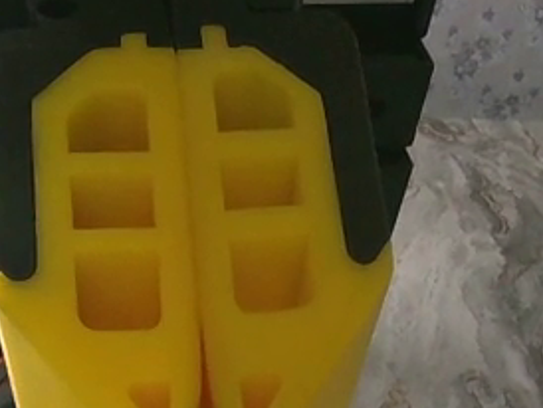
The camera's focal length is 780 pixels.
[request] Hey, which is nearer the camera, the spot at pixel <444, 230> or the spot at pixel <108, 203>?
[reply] The spot at pixel <108, 203>.
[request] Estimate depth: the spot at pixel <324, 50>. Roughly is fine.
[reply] 114 mm.
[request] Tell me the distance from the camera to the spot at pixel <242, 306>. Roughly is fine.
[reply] 100 mm.
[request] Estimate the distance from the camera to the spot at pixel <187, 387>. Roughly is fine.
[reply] 87 mm.
